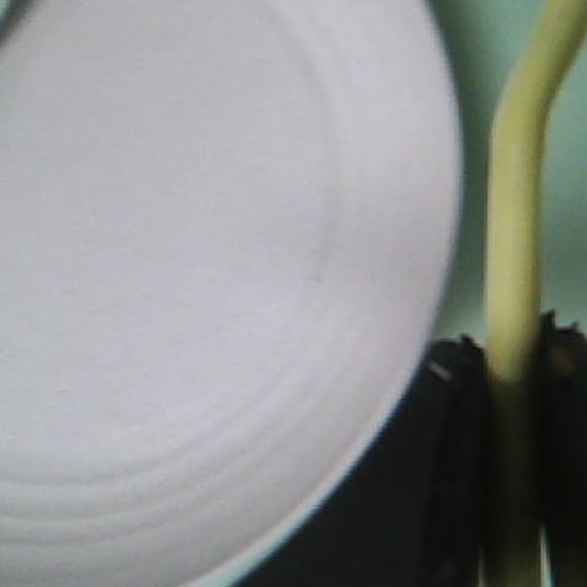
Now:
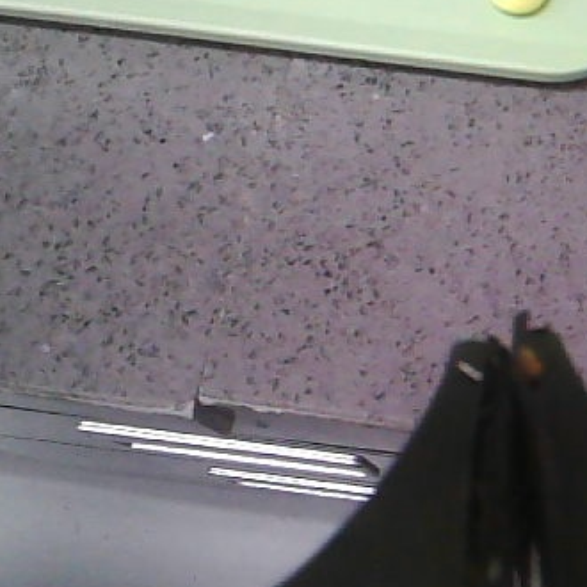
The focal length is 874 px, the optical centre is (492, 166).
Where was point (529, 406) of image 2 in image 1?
on the gripper
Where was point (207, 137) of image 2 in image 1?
out of view
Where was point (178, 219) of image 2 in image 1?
out of view
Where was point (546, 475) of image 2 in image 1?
on the gripper
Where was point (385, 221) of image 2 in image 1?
out of view
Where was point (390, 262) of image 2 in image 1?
out of view
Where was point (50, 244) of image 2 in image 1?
out of view
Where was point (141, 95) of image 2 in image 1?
out of view
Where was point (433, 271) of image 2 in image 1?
out of view
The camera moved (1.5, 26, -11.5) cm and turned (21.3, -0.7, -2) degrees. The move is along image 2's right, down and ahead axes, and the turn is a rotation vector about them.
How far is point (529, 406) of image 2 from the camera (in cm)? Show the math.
Match in image 1: it moves with the camera, so can't triangulate
Depth ≈ 9.3 cm
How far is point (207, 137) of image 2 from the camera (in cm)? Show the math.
Match in image 1: out of view, so can't triangulate
Depth ≈ 28.5 cm
